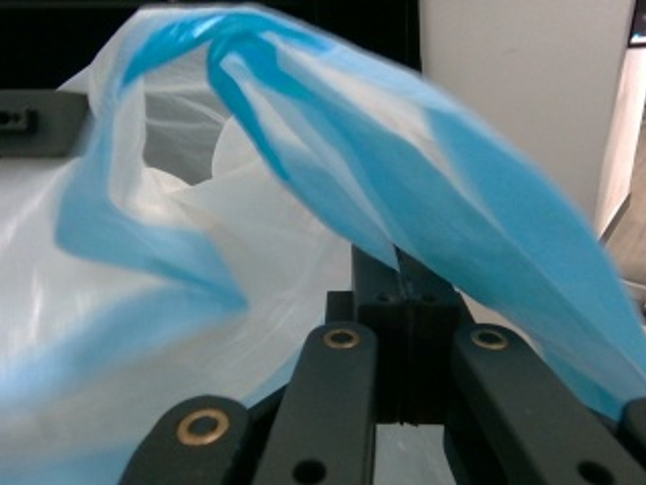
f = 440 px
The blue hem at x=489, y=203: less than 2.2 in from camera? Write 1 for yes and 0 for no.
0
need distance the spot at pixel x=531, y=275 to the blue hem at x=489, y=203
around 0.6 in
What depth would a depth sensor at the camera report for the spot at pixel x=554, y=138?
around 61.0 in
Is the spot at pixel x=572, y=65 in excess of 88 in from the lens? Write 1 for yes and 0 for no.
0
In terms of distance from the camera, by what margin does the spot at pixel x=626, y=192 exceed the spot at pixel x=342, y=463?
around 77.8 in
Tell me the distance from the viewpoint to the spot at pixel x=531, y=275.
around 3.2 in
